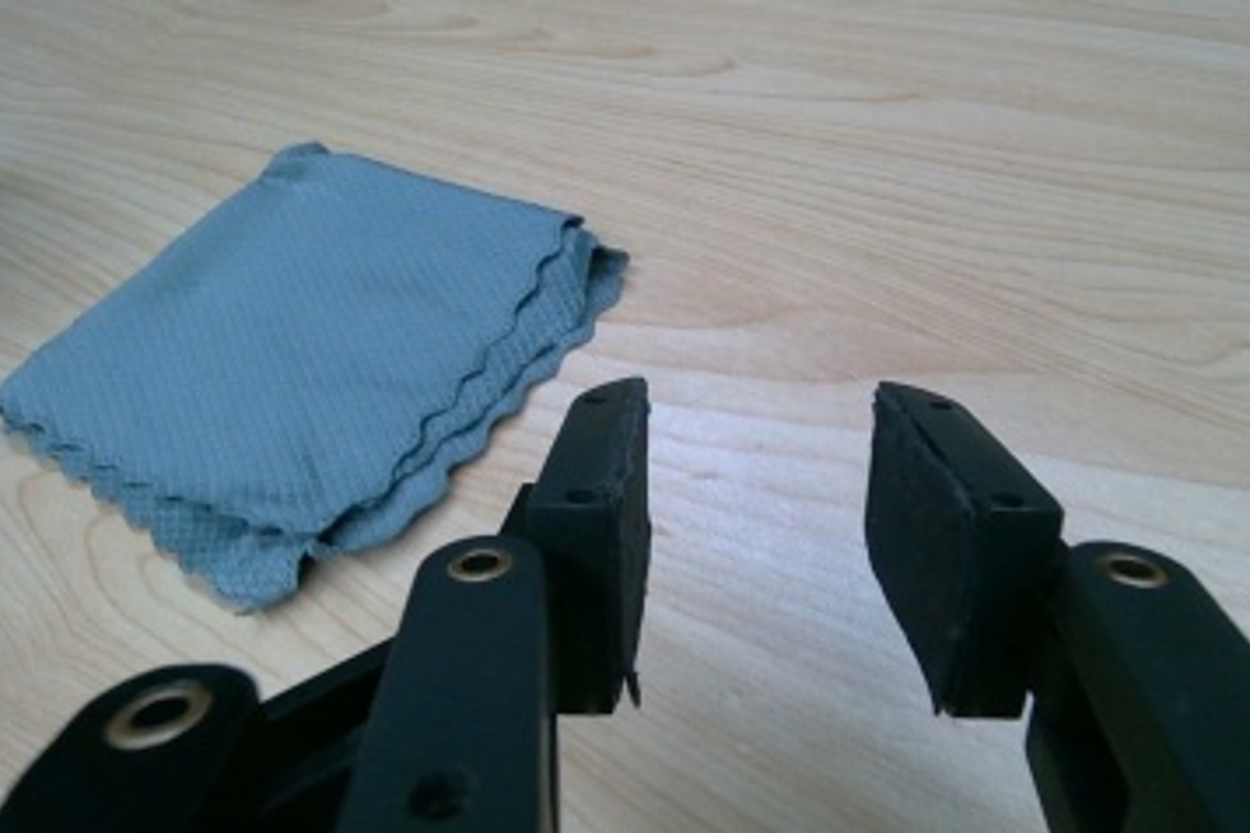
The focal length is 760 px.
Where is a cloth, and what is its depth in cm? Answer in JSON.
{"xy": [264, 397], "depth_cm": 19.4}
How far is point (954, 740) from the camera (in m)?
0.131
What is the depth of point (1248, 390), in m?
0.164
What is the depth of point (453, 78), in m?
0.283
